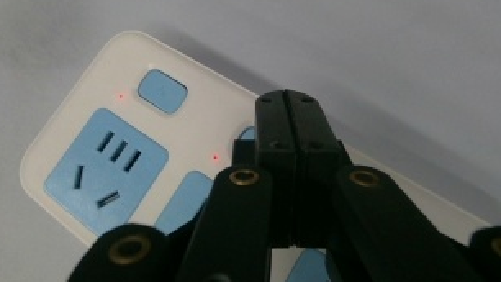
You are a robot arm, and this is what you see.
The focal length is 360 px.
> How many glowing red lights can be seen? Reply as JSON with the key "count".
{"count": 2}
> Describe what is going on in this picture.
A dark robotic gripper with its fingers closed is positioned over a white power strip with blue sockets and buttons. The strip lies diagonally on a plain grey surface, and small red lights are showing on it.
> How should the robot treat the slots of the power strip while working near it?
Keep the metal parts of the gripper, and anything conductive, out of the slots, since the strip may be live.
